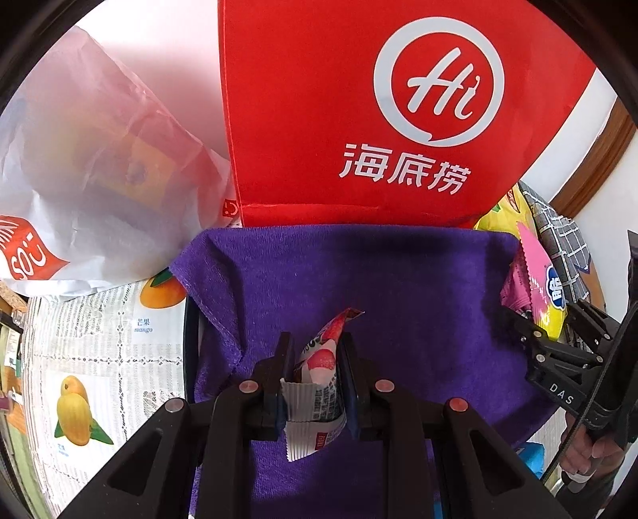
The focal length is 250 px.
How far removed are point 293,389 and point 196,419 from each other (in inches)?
1.42

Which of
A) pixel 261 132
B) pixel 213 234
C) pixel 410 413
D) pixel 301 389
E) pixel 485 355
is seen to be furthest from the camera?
pixel 485 355

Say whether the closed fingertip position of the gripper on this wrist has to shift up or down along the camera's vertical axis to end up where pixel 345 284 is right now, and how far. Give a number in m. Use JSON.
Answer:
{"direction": "up", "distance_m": 0.029}

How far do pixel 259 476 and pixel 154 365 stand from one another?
10.7 centimetres

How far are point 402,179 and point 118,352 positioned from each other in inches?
9.71

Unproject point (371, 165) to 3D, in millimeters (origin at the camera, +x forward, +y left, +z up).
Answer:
(137, -35, 69)

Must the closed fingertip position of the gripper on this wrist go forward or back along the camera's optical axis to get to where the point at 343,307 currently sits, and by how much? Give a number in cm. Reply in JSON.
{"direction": "forward", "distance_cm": 5.1}

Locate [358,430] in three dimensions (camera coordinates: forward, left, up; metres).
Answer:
(0.063, -0.013, -0.046)

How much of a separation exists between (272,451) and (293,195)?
0.17 metres

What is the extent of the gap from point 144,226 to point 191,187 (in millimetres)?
46

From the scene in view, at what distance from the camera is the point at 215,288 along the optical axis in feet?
0.50

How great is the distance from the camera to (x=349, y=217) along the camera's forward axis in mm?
177

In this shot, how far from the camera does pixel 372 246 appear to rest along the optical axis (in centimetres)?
19.1

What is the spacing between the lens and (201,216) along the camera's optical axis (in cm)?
16.8

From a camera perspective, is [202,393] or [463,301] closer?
[202,393]

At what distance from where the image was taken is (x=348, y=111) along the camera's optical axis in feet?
0.34

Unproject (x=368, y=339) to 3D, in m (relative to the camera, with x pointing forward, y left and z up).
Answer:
(0.173, -0.040, -0.046)

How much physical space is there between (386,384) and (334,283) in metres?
0.12

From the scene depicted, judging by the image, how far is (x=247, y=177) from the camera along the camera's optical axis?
0.14m

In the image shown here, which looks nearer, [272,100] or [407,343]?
[272,100]

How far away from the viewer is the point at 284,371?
3.40 inches

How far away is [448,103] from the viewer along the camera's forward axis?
93 mm

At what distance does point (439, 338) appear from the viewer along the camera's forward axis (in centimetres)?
18.1

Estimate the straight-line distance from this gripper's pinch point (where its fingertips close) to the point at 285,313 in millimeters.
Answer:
49

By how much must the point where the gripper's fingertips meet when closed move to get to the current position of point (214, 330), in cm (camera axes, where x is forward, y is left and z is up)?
(1.7, 6.5, 0.0)

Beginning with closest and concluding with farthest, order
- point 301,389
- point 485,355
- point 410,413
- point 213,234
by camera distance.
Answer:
point 410,413, point 301,389, point 213,234, point 485,355

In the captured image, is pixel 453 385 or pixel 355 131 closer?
pixel 355 131
